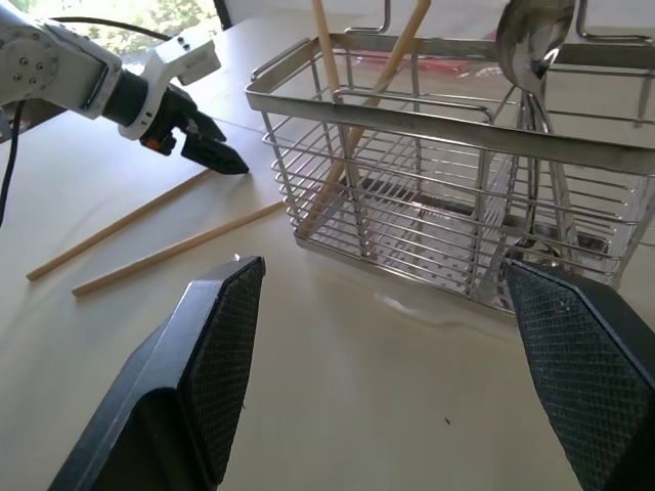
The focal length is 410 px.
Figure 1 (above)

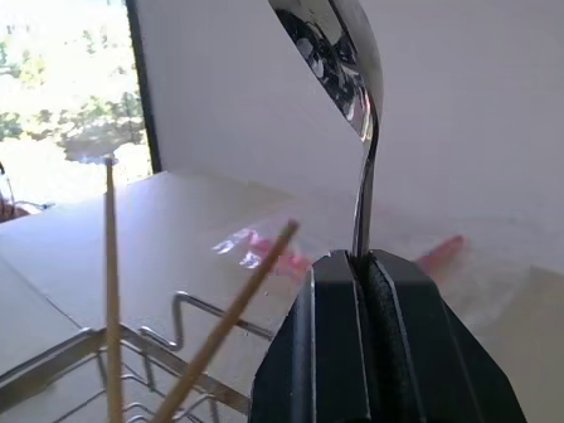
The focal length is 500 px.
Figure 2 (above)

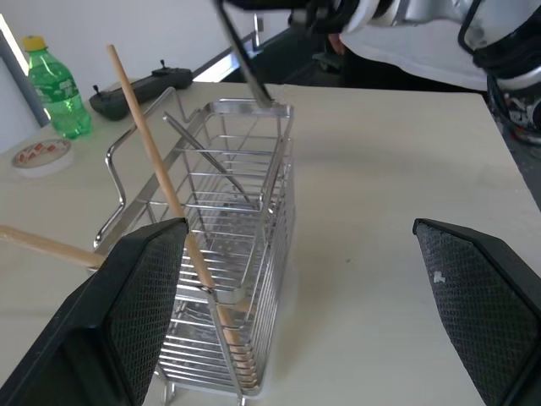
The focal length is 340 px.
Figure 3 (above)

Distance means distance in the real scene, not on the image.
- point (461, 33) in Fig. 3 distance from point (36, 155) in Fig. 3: 58.9cm
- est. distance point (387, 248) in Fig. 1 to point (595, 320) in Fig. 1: 23.8cm
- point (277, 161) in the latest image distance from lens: 22.7cm
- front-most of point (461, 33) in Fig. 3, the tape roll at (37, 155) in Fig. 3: point (461, 33) in Fig. 3
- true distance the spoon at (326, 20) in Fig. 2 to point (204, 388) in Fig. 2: 15.4cm
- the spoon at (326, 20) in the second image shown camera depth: 10.7cm
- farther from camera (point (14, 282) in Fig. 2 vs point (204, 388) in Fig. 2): point (14, 282) in Fig. 2
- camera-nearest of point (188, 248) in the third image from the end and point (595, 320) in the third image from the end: point (595, 320) in the third image from the end
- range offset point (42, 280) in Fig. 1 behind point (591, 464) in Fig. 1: 30.5cm
